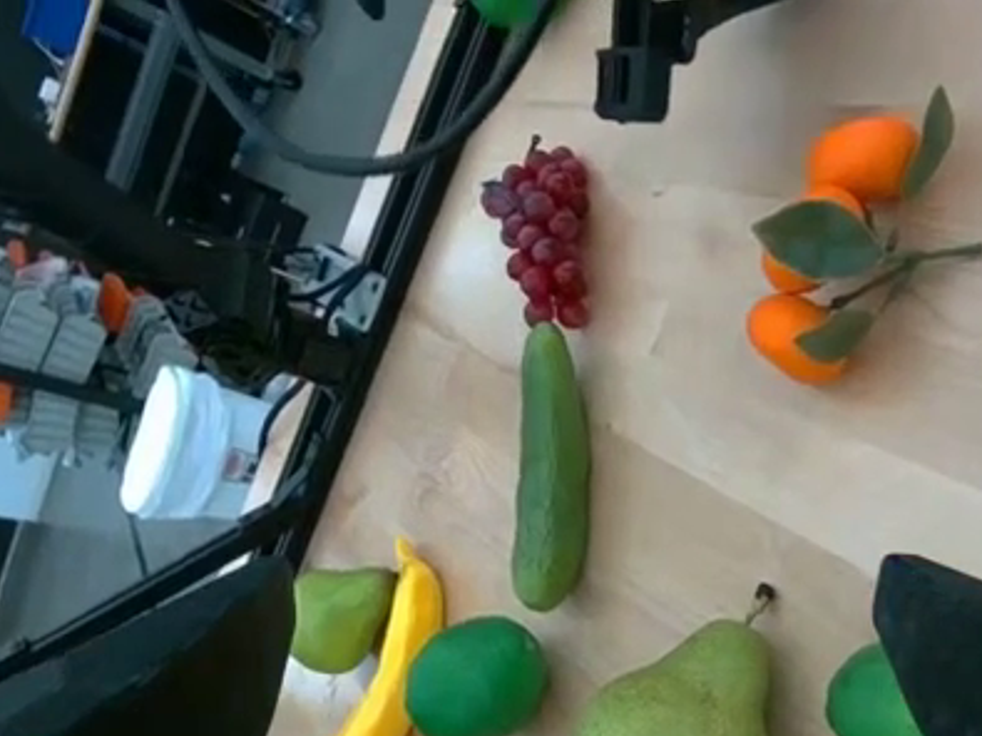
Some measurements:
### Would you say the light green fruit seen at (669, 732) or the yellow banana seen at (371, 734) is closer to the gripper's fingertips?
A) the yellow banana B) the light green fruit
B

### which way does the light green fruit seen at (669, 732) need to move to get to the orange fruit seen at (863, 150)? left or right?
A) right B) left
A

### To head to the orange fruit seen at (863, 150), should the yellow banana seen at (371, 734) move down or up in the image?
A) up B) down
A

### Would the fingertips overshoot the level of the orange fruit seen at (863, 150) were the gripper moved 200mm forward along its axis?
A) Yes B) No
B

